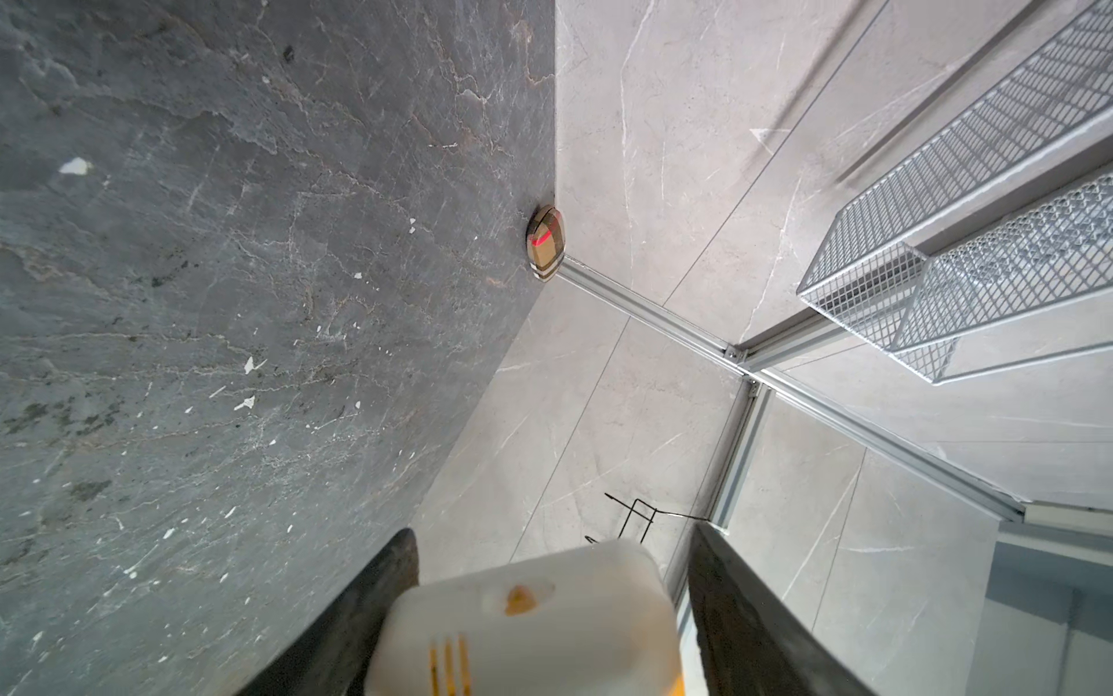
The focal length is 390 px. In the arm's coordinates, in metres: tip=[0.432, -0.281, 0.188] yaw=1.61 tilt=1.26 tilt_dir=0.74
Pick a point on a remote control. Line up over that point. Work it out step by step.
Remote control: pixel (528, 627)
Going straight down, the gripper lands at: (25, 252)
Gap right in the image ~ -0.005 m, after correcting for the viewing angle (in raw pixels, the point is right of the landing spot)
Gap up in the image ~ 0.030 m, after correcting for the viewing angle (in raw pixels, the point is below the landing spot)
Image right, in the arm's axes = (cos(yaw), sin(yaw)) = (cos(1.61), sin(1.61)) = (-0.039, 0.999)
Image up, in the arm's axes = (-sin(yaw), cos(yaw)) = (-0.999, -0.039)
Move = gap right * image right + gap up * image up = -0.005 * (-0.039, 0.999) + 0.030 * (-0.999, -0.039) = (-0.030, -0.006) m
Target = tip + move = (0.432, -0.281) + (-0.030, -0.006) = (0.402, -0.287) m
Distance to move = sqrt((-0.030)**2 + (-0.006)**2) = 0.031 m
Lined up to begin with (within 0.02 m)? 0.031 >= 0.02, so no
